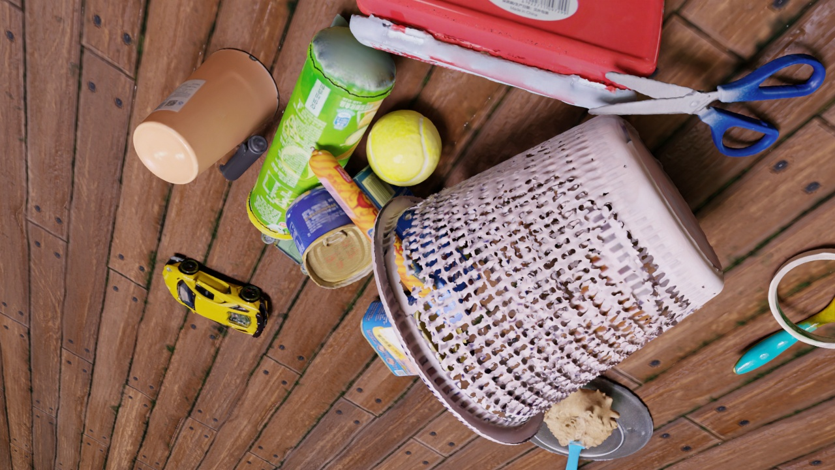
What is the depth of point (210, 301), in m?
0.756
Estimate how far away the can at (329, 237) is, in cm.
57.7
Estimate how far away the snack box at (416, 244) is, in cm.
54.8
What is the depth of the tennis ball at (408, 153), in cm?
51.6
